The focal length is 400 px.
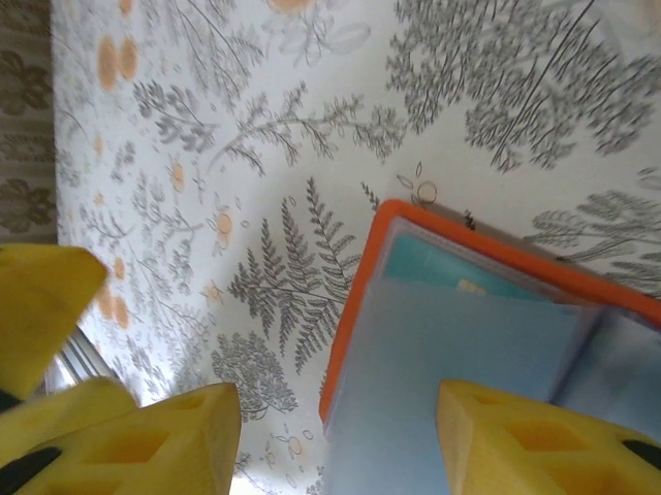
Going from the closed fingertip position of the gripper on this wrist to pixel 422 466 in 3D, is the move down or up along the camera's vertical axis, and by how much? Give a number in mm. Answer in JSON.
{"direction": "down", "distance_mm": 39}

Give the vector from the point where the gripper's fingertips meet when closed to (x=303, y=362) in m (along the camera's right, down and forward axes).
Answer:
(-0.016, 0.019, 0.098)

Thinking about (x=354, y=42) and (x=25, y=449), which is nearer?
(x=25, y=449)

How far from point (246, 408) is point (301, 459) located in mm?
46

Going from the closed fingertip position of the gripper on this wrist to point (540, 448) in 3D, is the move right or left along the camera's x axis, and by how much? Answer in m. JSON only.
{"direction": "right", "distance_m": 0.036}

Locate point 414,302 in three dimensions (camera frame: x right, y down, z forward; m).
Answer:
(0.027, 0.019, 0.135)

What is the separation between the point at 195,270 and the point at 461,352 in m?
0.18

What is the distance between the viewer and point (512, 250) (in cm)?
11.8

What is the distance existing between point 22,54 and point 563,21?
1.798 ft

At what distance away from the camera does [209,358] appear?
25.1 centimetres

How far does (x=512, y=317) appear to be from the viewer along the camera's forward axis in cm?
11.5

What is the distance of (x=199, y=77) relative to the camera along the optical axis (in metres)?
0.22

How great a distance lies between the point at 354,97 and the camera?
0.15 m

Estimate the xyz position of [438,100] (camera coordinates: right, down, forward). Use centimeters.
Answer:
(3.4, -4.8, 13.1)

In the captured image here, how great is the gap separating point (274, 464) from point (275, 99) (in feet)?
0.62

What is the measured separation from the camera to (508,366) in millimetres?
116

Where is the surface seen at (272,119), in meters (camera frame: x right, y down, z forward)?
(-0.029, -0.060, 0.188)

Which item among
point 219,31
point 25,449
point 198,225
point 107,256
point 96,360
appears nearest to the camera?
point 25,449

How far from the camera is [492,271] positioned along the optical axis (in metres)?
0.12

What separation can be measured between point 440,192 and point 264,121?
9.8 centimetres

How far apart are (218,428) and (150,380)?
28.1 cm

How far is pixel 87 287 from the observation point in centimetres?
14.7

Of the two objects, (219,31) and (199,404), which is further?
(219,31)

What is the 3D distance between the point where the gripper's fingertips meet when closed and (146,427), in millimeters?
41

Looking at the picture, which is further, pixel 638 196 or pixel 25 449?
pixel 638 196

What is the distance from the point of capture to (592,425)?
0.223 ft

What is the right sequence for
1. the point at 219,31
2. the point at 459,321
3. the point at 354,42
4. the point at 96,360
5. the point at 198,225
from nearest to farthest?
1. the point at 459,321
2. the point at 354,42
3. the point at 219,31
4. the point at 198,225
5. the point at 96,360
